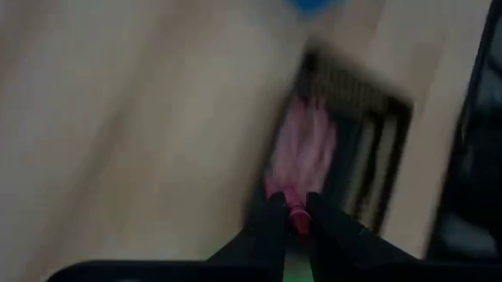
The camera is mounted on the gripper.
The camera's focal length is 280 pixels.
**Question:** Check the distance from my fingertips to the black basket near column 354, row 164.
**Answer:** 17.5 cm

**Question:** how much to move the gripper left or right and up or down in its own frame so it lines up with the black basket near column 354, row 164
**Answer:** right 7.1 cm and down 4.2 cm

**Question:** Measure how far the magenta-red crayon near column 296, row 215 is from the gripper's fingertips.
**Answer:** 1.7 cm

